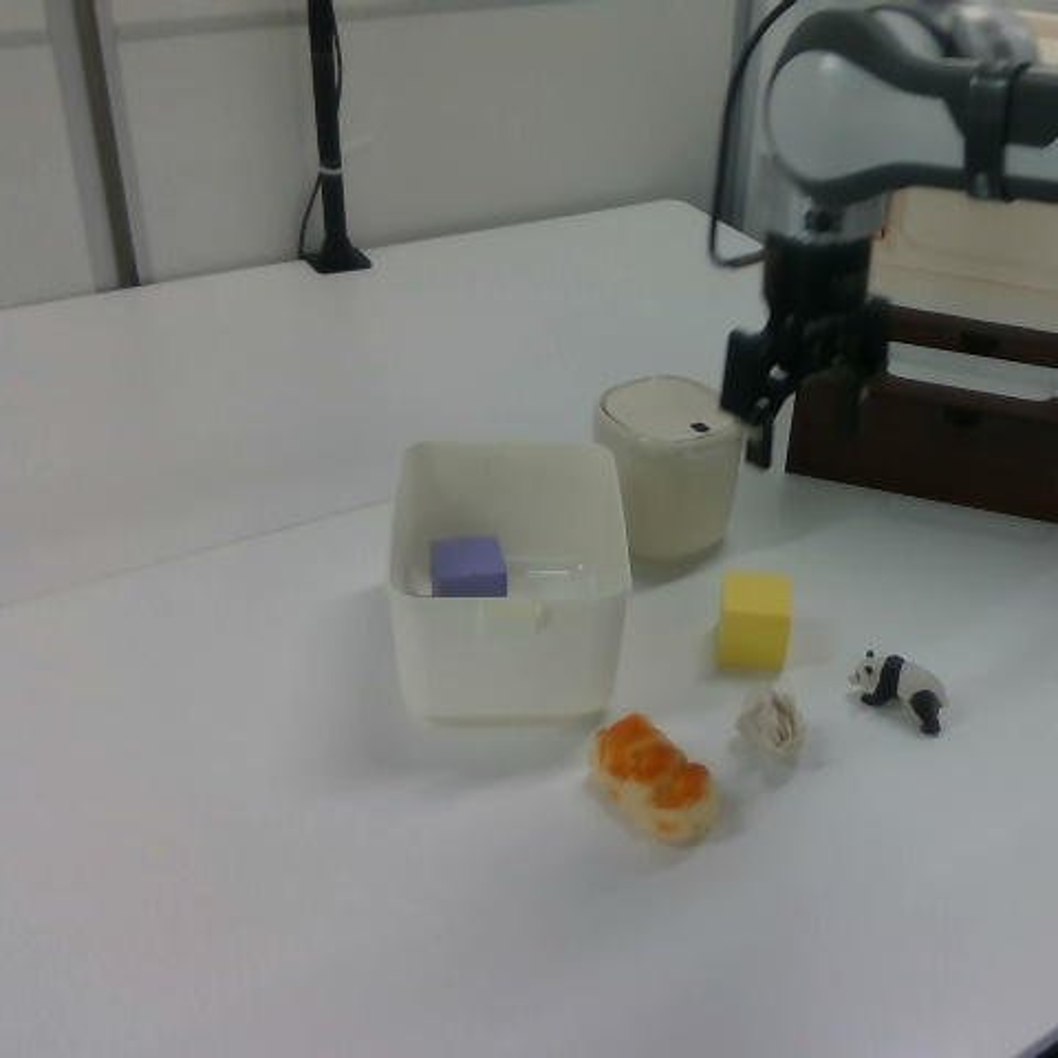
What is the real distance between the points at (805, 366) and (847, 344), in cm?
4.0
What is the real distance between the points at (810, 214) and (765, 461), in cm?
18.2
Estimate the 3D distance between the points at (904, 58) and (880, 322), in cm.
29.4
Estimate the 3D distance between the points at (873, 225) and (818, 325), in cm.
8.4
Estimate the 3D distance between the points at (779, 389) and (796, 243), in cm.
10.0
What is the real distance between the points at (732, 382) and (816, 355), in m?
0.062
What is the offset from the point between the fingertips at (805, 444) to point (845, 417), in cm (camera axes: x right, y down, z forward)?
3.2, -2.1, 2.2
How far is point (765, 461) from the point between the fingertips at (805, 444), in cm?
5.0
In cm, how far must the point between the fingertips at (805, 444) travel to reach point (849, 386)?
5.5
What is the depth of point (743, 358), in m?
0.913
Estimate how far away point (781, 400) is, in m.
0.940
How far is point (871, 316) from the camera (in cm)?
98.5
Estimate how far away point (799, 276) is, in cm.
89.9
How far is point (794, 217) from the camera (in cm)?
87.4
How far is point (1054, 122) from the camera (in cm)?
65.6
